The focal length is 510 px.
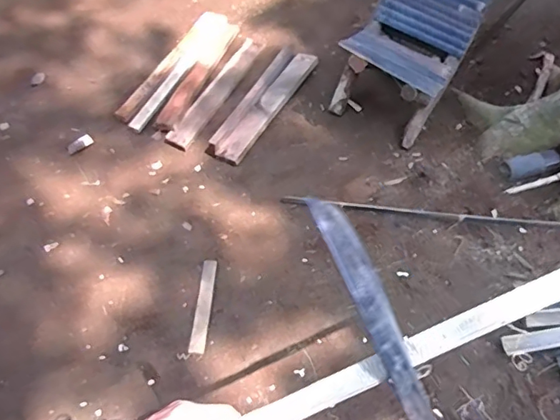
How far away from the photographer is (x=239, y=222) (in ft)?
6.198

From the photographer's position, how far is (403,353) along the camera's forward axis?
45.7 centimetres

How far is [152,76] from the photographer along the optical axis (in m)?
2.270

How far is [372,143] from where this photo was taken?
213.8 cm

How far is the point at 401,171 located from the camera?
6.735 ft

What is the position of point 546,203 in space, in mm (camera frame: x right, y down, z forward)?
(1031, -26, 1935)

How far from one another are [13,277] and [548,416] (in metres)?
1.737

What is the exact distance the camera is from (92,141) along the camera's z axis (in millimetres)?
2109

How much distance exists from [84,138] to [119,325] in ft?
2.763

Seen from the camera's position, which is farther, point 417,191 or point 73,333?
point 417,191

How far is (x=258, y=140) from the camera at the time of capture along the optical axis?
6.866ft

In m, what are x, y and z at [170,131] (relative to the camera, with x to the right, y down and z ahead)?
(-0.445, -0.321, 2.105)

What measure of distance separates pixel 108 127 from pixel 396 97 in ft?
4.018

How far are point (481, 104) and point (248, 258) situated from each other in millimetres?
1262

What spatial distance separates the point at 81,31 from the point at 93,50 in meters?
0.202

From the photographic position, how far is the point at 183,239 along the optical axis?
1.829 m

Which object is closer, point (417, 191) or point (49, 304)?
point (49, 304)

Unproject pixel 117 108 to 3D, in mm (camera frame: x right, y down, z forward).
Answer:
(-680, -424, 2180)

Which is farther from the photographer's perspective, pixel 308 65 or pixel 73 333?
pixel 308 65

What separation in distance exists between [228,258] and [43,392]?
0.682 metres

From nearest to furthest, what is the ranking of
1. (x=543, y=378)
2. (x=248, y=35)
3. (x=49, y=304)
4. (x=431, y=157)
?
(x=543, y=378) → (x=49, y=304) → (x=431, y=157) → (x=248, y=35)

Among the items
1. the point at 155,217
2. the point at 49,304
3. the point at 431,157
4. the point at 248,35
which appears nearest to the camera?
the point at 49,304

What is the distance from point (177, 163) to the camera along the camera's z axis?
2.034 meters
